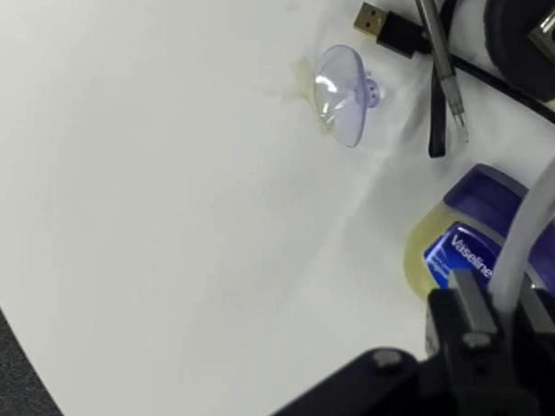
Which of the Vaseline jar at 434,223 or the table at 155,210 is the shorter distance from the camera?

Vaseline jar

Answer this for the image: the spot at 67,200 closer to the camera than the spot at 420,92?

no

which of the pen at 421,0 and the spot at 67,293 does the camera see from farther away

spot at 67,293

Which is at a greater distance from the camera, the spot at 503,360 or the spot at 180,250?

spot at 180,250

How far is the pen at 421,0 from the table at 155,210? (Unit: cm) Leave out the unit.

17.3

